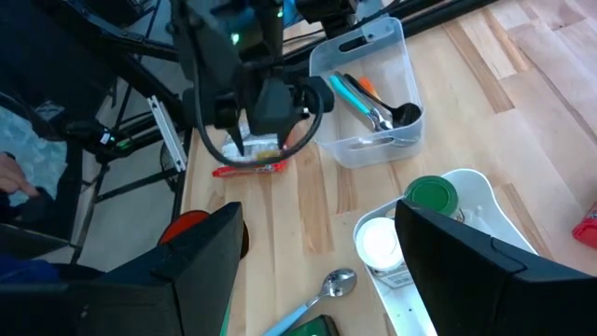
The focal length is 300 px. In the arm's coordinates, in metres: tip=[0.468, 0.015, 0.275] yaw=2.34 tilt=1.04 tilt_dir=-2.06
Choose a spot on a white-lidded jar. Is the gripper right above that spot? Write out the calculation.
White-lidded jar: at (378, 243)
Where the gripper would land: (430, 317)
Offset right in the picture ≈ -0.018 m
Offset up in the picture ≈ 0.046 m
Picture right, in the arm's axes = (cos(yaw), sin(yaw)) = (cos(2.34), sin(2.34)) = (-0.696, 0.718)
Picture up, in the arm's axes = (-sin(yaw), cos(yaw)) = (-0.718, -0.696)
Move = offset right × picture right + offset up × picture up = -0.018 × (-0.696, 0.718) + 0.046 × (-0.718, -0.696) = (-0.020, -0.045) m
Goal = tip + move = (0.468, 0.015) + (-0.020, -0.045) = (0.448, -0.030) m
Length of the move = √((-0.020)² + (-0.045)²) = 0.049 m
Lined up (within 0.02 m)? 0.049 ≥ 0.02, so no
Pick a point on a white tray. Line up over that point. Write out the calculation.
White tray: at (403, 302)
Where the gripper would land: (430, 317)
Offset right in the picture ≈ -0.024 m
Offset up in the picture ≈ 0.015 m
Picture right, in the arm's axes = (cos(yaw), sin(yaw)) = (cos(2.34), sin(2.34)) = (-0.696, 0.718)
Picture up, in the arm's axes = (-sin(yaw), cos(yaw)) = (-0.718, -0.696)
Move = offset right × picture right + offset up × picture up = -0.024 × (-0.696, 0.718) + 0.015 × (-0.718, -0.696) = (0.006, -0.028) m
Goal = tip + move = (0.468, 0.015) + (0.006, -0.028) = (0.474, -0.013) m
Length of the move = √(0.006² + (-0.028)²) = 0.029 m
Lined up before the move (within 0.02 m)? 0.029 ≥ 0.02, so no
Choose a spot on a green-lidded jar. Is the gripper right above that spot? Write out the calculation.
Green-lidded jar: at (432, 192)
Where the gripper would land: (430, 317)
Offset right in the picture ≈ 0.034 m
Offset up in the picture ≈ 0.083 m
Picture right, in the arm's axes = (cos(yaw), sin(yaw)) = (cos(2.34), sin(2.34)) = (-0.696, 0.718)
Picture up, in the arm's axes = (-sin(yaw), cos(yaw)) = (-0.718, -0.696)
Move = offset right × picture right + offset up × picture up = 0.034 × (-0.696, 0.718) + 0.083 × (-0.718, -0.696) = (-0.083, -0.033) m
Goal = tip + move = (0.468, 0.015) + (-0.083, -0.033) = (0.385, -0.018) m
Length of the move = √((-0.083)² + (-0.033)²) = 0.089 m
Lined up (within 0.02 m)? 0.089 ≥ 0.02, so no
